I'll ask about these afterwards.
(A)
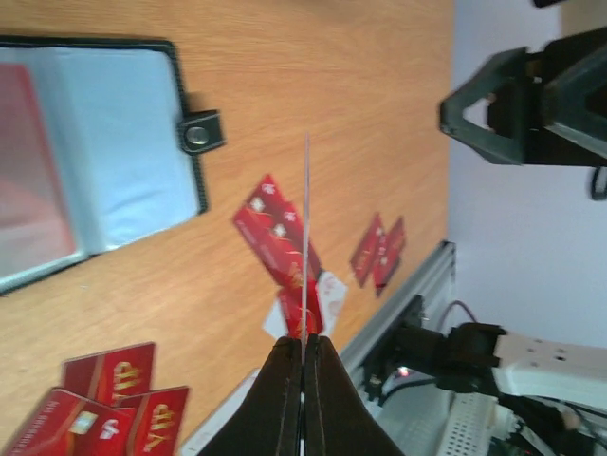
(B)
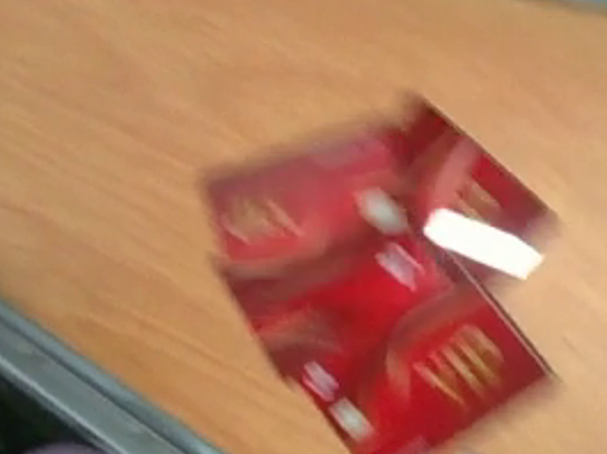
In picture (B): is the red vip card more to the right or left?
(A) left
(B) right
B
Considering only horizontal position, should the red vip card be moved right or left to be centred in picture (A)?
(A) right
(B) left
A
